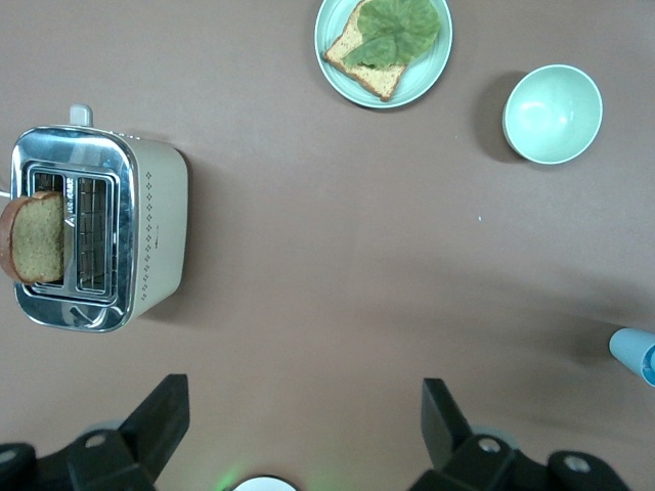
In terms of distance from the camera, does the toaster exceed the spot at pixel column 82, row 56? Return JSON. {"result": false}
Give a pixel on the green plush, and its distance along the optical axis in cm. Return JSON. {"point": null, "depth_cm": null}
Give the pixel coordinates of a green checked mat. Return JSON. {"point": null}
